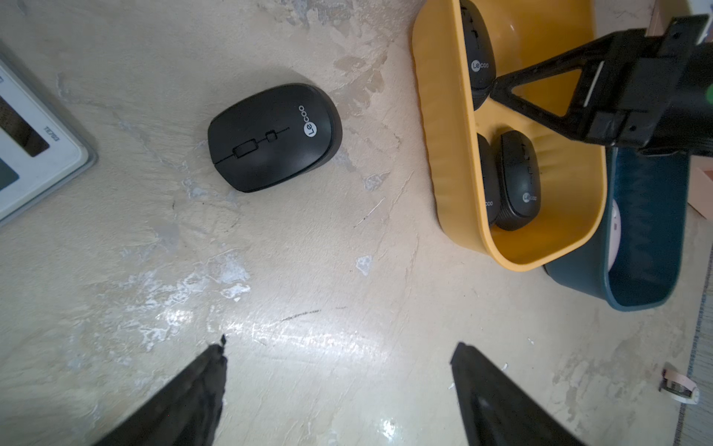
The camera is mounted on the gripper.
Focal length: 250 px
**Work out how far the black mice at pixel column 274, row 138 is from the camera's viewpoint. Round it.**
approx. 17 centimetres

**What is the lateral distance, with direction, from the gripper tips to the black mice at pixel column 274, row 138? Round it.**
5 centimetres to the left

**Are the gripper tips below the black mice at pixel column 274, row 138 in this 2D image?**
yes

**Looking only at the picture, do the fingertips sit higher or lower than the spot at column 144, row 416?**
higher

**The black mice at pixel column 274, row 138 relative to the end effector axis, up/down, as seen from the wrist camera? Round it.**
6 centimetres up

